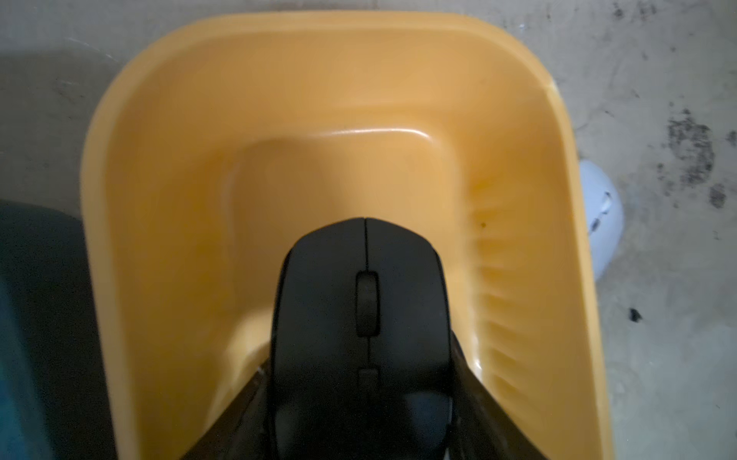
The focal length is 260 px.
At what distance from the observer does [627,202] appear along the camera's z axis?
191 mm

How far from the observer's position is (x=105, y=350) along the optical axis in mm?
71

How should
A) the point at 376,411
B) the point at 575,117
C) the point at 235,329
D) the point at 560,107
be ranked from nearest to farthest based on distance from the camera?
1. the point at 376,411
2. the point at 560,107
3. the point at 235,329
4. the point at 575,117

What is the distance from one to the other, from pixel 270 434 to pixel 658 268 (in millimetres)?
279

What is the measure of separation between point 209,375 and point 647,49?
1.157 feet

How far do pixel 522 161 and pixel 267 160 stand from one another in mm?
124

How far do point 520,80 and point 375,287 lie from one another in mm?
95

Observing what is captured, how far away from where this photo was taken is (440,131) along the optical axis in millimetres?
152

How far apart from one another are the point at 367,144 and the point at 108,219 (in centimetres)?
11.3

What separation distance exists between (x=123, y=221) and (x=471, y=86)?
0.459 feet

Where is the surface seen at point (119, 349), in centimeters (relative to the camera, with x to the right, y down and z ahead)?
(-6.9, 3.3, 7.2)

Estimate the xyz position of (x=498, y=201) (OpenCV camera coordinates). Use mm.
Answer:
(70, -12, 136)

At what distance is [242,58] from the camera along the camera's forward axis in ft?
0.307

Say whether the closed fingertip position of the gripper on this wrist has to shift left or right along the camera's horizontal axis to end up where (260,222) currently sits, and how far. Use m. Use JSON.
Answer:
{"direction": "left", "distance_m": 0.055}

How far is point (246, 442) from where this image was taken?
60 millimetres

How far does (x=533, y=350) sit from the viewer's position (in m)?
0.124

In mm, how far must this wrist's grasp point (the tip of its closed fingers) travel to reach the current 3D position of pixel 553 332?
85

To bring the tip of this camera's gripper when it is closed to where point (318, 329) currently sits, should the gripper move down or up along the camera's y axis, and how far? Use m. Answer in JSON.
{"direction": "up", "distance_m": 0.023}

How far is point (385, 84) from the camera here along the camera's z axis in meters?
0.120

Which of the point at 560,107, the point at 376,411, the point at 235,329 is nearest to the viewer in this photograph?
the point at 376,411

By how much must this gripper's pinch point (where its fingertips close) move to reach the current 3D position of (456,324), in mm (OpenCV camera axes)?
(54, 5, 59)

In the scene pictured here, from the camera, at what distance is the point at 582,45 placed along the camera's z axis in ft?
0.607

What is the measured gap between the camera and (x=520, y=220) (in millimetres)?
124

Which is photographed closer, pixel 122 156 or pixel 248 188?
pixel 122 156

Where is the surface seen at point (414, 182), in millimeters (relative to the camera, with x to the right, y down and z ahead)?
(29, -24, 152)

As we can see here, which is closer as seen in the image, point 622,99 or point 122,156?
point 122,156

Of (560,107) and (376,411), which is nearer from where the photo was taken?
(376,411)
